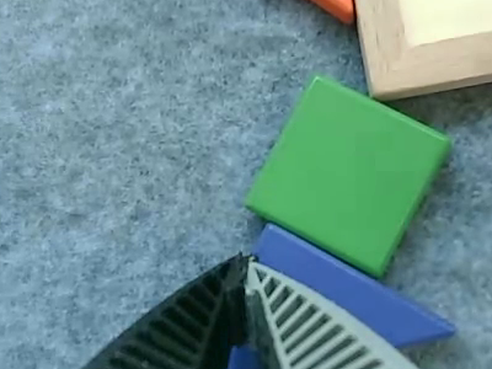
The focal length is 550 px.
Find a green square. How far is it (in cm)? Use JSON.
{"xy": [352, 166], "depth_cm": 12.5}
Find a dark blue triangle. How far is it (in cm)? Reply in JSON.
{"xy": [397, 319], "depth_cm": 12.1}
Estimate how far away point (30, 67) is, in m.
0.147
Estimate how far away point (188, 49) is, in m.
0.142
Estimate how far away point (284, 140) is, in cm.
12.7
